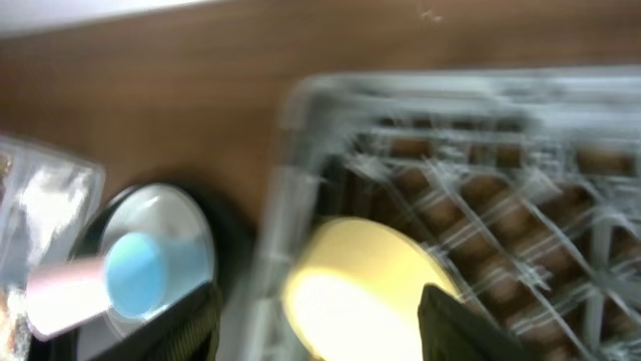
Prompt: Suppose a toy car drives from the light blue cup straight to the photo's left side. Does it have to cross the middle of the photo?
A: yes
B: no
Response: B

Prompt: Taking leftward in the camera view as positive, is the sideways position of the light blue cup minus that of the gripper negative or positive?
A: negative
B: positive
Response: B

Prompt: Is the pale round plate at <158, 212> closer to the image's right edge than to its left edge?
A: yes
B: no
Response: B

